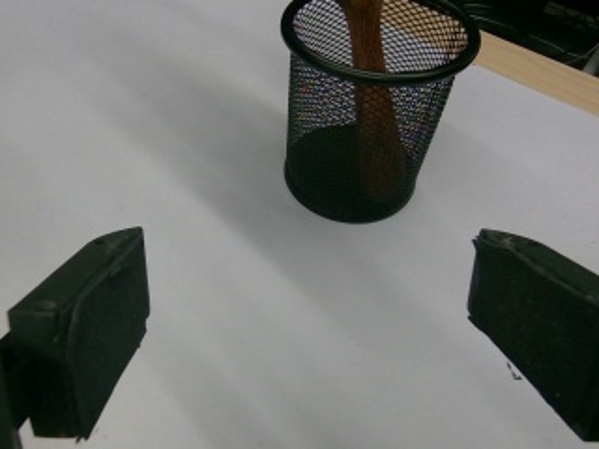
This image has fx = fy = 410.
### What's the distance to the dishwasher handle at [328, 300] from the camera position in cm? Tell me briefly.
I can't spot any dishwasher handle.

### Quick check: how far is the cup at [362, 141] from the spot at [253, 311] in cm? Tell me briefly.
The cup at [362, 141] and the spot at [253, 311] sit about 9.9 centimetres from each other.

